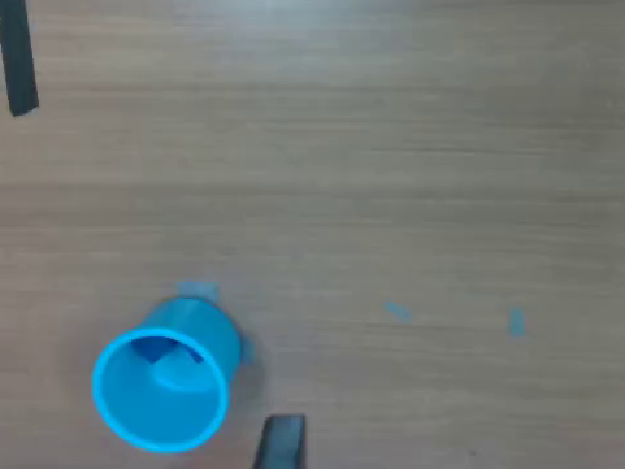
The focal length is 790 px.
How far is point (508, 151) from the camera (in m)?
0.583
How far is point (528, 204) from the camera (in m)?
0.593
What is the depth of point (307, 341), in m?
0.636
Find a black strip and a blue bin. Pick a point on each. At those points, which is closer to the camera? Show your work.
Black strip: at (11, 8), depth ≈ 58.7 cm
Blue bin: at (163, 386), depth ≈ 64.6 cm
Comparison: 58.7 < 64.6
Closer: black strip
